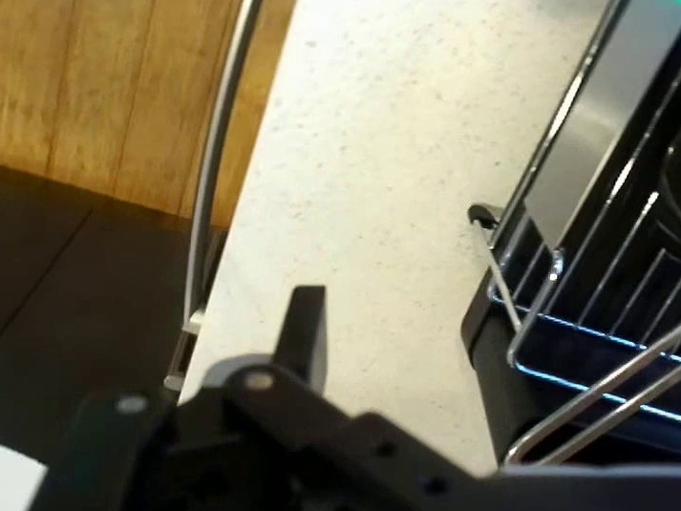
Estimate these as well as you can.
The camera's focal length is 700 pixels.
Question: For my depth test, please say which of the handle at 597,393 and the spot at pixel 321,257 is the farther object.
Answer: The spot at pixel 321,257.

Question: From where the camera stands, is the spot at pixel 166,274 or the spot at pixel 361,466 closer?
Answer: The spot at pixel 361,466.

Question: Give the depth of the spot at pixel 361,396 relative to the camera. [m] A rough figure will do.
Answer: 0.62 metres.

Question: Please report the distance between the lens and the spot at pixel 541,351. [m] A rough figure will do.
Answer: 0.42 metres.

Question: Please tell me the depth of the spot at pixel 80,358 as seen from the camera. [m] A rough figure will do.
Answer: 1.14 metres.

